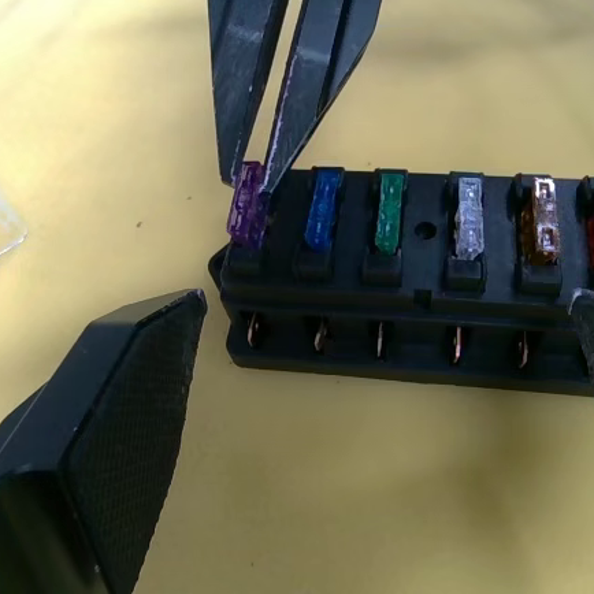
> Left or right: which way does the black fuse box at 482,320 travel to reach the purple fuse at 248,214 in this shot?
left
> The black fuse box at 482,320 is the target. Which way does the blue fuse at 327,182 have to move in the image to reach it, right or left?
right
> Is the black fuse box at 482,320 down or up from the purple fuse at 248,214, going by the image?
down
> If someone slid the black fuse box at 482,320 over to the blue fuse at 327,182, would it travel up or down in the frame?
up
